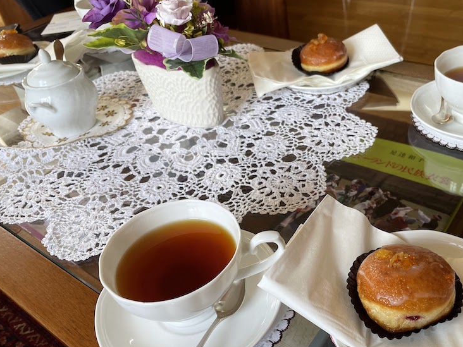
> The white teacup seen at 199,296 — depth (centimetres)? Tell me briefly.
Around 41.2 cm.
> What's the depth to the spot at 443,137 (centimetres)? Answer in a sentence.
I'd say 60.9 cm.
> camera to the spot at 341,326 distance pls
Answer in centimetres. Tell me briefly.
Around 40.4 cm.
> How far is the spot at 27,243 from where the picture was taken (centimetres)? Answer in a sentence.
The spot at 27,243 sits about 55.9 cm away.
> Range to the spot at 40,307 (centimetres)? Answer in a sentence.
The depth is 49.6 cm.
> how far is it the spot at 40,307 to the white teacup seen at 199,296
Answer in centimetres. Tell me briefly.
Roughly 16.1 cm.
